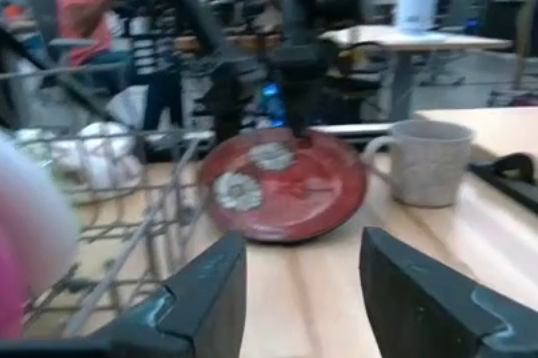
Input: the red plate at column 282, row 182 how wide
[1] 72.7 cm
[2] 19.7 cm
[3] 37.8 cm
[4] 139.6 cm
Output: 2
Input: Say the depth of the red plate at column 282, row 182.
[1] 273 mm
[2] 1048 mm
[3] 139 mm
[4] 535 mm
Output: 4
